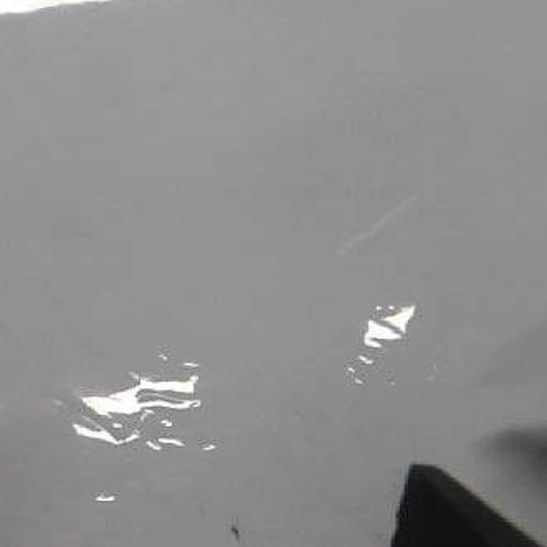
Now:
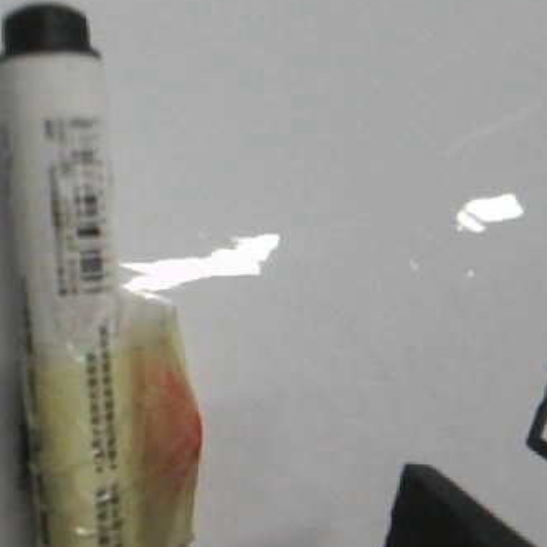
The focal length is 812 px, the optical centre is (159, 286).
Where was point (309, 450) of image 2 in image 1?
[300, 514]
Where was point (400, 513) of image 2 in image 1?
on the gripper
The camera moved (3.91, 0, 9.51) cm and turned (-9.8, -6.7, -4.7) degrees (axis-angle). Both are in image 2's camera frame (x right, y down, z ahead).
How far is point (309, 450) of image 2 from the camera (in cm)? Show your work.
Same point in image 1: (300, 514)
Lens distortion: small
With the camera's turn undone = (300, 514) rotated by (9.8, 6.7, 4.7) degrees = (380, 388)
Shift in x = 380 - 309 = 71 px
Pixels from centre = 380 - 159 = 221 px
Depth = (focal length × move right - pixels from centre × move ahead) / shift = (812 × 3.91 - 221 × 9.51) / 71 = (3174.92 - 2101.71) / 71 = 1073.21 / 71 = 15.1 cm
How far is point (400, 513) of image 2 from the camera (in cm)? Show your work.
Same point in image 1: it moves with the camera, so can't triangulate
Estimated depth ≈ 10.7 cm
